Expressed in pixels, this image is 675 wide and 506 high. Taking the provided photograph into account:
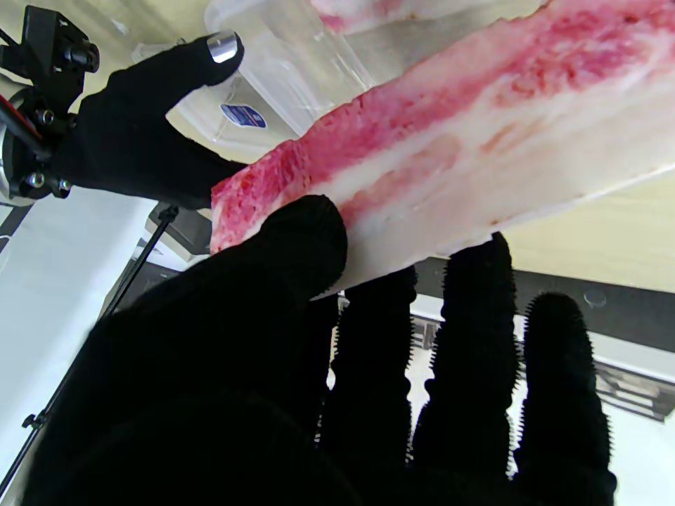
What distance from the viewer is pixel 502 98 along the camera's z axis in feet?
0.336

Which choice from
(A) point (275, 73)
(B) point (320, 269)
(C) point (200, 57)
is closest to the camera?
(B) point (320, 269)

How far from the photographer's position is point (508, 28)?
10.6 cm

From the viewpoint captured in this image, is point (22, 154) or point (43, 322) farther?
point (43, 322)

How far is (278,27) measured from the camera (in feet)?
0.850

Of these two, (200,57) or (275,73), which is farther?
(275,73)

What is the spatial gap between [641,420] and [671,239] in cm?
18.8

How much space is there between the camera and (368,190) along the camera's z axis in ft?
0.380

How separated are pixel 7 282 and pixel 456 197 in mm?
1156

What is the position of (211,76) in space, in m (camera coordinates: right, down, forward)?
(-0.068, -0.095, 0.203)

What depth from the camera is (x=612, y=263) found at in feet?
1.207

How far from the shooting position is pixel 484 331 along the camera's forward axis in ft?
0.405

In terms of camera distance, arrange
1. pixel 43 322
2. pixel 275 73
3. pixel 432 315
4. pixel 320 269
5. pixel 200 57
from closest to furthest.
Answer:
pixel 320 269 < pixel 200 57 < pixel 275 73 < pixel 432 315 < pixel 43 322

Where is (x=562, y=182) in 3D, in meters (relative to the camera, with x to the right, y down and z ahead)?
(0.054, -0.017, 0.093)

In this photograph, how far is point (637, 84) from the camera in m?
0.090

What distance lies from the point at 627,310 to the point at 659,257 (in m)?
0.123

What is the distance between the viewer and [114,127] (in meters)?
0.204

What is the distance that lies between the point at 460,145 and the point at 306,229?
0.049 meters

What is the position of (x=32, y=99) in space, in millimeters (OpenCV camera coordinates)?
(-171, -86, 208)

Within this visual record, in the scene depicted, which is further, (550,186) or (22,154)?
(22,154)

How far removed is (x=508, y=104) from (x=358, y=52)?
0.182 m

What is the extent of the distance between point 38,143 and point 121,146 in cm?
4.7

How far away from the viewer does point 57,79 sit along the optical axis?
22.3 cm
